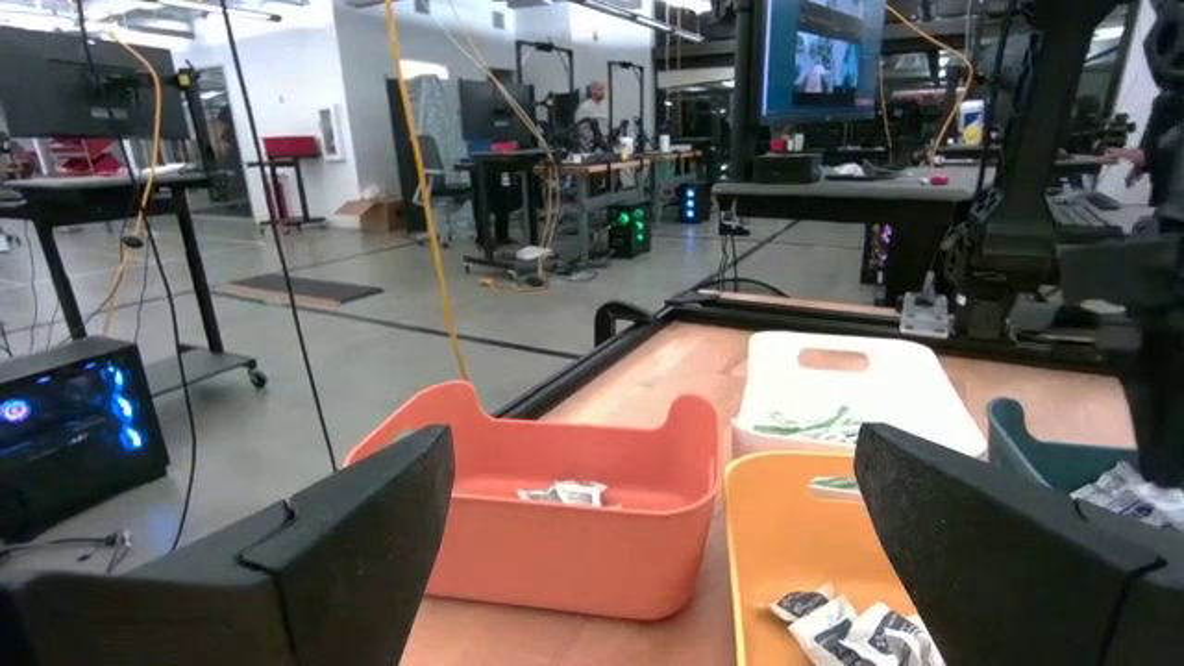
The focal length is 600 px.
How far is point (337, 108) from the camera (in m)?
4.603
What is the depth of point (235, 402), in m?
2.299
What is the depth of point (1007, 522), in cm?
7.2
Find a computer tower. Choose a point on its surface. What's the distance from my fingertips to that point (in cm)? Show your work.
Where the fingertips would meet: pixel (652, 443), depth ≈ 11.0 cm
Computer tower: pixel (626, 215), depth ≈ 397.7 cm
Forward = object depth - fingertip depth = 397.7 - 11.0 = 386.7 cm
Right of the fingertips ≈ 18.3 cm
Down from the fingertips ≈ -83.5 cm
Straight-line distance = √(forward² + right² + down²) = √(386.7² + 18.3² + (-83.5)²) = 396.0 cm
